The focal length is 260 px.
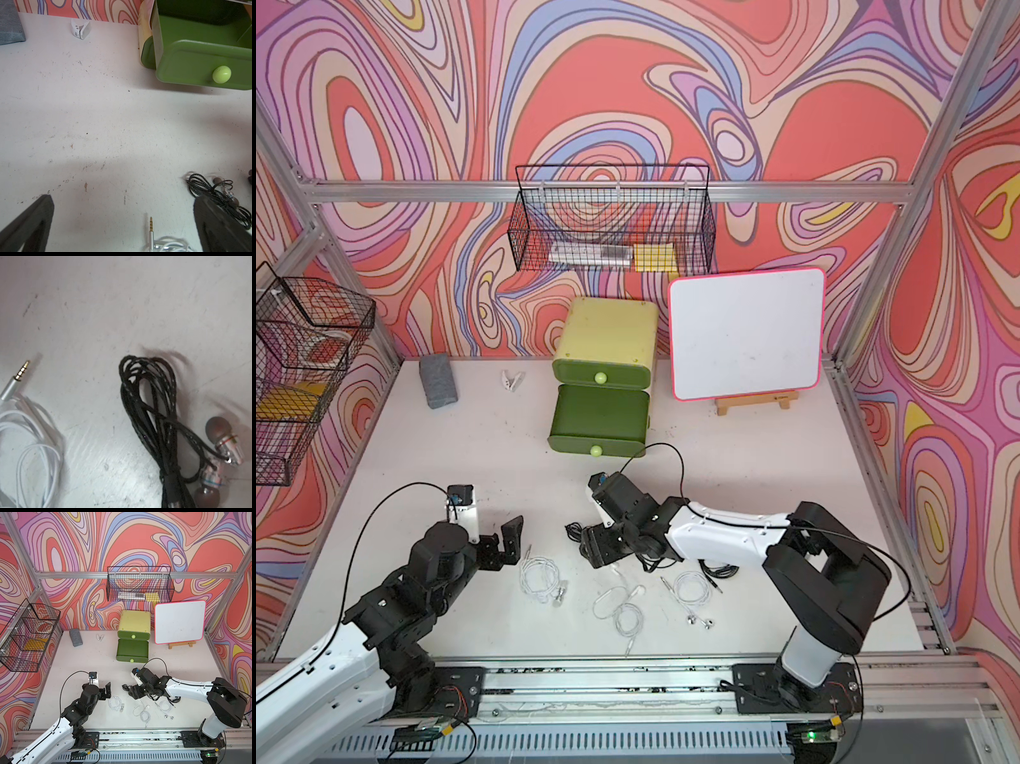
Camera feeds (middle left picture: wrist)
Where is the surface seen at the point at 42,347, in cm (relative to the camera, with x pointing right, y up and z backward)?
(-5.3, 2.0, -18.8)

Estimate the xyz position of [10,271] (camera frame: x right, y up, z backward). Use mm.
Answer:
(-79, 71, -211)

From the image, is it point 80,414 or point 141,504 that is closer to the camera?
point 141,504

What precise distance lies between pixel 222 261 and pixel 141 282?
4.6 centimetres

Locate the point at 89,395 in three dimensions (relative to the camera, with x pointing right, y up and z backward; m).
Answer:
(-0.021, -0.009, -0.164)

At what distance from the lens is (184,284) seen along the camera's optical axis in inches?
5.60

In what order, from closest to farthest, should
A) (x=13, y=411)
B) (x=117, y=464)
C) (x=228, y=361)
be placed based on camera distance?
(x=228, y=361) → (x=117, y=464) → (x=13, y=411)

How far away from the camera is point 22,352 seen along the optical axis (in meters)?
0.196

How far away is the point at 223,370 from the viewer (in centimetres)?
12.6

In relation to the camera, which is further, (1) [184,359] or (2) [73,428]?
(2) [73,428]

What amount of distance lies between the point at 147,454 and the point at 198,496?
0.116 ft

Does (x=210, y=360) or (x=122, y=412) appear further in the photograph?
(x=122, y=412)

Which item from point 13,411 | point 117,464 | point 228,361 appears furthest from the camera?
point 13,411

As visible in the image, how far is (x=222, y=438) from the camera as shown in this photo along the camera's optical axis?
0.115 m

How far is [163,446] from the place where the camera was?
0.124 m

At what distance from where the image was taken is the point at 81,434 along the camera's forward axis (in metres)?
0.164

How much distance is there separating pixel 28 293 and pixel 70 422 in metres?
0.091

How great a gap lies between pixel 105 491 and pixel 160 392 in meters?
0.065

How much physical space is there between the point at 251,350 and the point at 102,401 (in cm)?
8.8

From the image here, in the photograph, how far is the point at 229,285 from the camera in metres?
0.130

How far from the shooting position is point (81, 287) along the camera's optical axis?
0.581ft

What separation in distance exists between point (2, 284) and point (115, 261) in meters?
0.094

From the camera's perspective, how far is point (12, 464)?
189 mm
